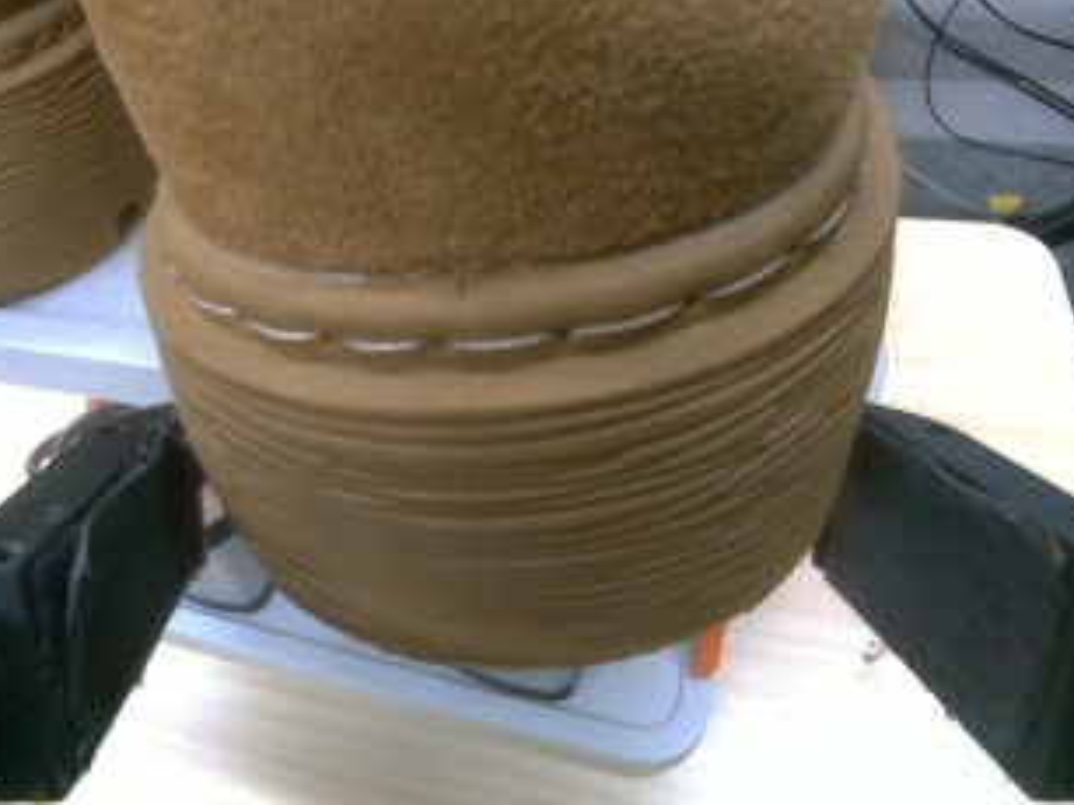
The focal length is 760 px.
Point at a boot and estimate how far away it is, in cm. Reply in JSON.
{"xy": [519, 225], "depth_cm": 5.4}
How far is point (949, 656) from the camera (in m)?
0.077
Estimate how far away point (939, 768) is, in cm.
22.7
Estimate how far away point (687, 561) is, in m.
0.069
